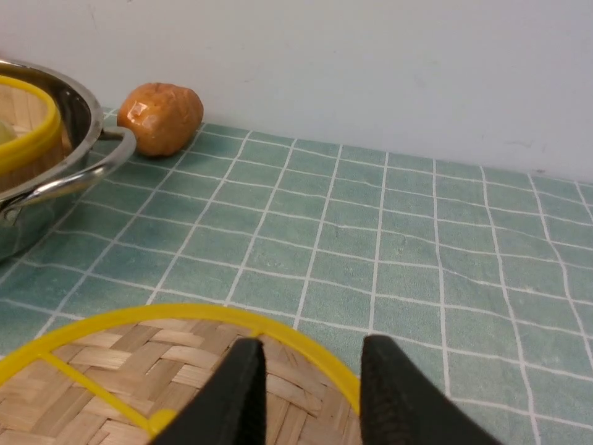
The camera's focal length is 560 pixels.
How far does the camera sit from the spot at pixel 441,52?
Around 54.4cm.
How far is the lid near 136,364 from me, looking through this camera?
Around 29.1cm.
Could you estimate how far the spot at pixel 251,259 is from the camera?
Around 42.2cm.
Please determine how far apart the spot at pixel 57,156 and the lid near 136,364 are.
Around 18.2cm.
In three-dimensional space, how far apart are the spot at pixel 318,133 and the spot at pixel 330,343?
Around 31.3cm.
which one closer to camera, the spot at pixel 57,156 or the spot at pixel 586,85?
The spot at pixel 57,156.
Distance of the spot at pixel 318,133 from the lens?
Around 61.5cm.
